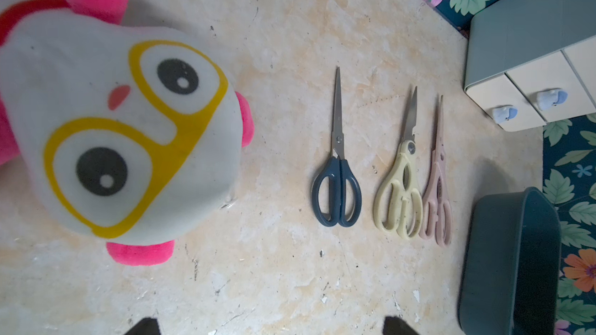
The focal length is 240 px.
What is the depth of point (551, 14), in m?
0.320
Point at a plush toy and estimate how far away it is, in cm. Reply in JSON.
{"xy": [124, 117], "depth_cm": 10.7}
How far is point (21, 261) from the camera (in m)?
0.150
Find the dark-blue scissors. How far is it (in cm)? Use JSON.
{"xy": [337, 169], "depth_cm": 25.8}
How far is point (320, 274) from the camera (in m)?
0.255
